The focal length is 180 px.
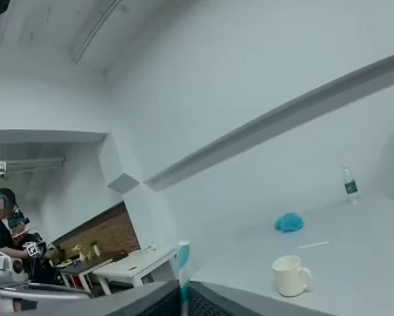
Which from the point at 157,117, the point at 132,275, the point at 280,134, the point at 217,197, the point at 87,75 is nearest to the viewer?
the point at 132,275

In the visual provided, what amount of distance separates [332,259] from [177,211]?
1.479m

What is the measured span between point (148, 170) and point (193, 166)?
0.471 m

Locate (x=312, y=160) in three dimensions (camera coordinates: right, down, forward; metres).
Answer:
(0.838, -0.012, 1.188)

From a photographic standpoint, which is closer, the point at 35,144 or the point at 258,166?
the point at 258,166

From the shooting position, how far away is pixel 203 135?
1463 millimetres

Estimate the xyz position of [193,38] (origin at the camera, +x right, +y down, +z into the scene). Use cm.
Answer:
(-2.7, -109.3, 153.2)

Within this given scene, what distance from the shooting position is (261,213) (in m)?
1.344

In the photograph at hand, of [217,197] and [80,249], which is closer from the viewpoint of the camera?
[217,197]

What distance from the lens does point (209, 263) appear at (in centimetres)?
82.9

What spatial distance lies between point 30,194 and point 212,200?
5.510 m

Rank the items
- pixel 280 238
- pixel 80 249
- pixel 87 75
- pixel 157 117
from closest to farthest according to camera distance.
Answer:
pixel 280 238 → pixel 157 117 → pixel 87 75 → pixel 80 249

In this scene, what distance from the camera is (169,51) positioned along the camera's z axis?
165.4 centimetres

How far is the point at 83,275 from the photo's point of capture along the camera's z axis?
1.616 meters

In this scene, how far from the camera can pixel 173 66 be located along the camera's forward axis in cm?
162.4

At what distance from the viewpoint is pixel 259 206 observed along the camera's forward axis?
135.6cm

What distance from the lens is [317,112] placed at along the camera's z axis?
1.183 m

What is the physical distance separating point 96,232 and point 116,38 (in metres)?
2.884

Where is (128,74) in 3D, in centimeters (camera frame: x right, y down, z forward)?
(-75.9, -97.3, 192.7)

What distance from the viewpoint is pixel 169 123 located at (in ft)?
5.376

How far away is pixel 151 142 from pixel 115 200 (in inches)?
40.78

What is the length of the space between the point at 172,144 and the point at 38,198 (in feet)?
17.550

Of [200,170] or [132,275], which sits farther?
[200,170]
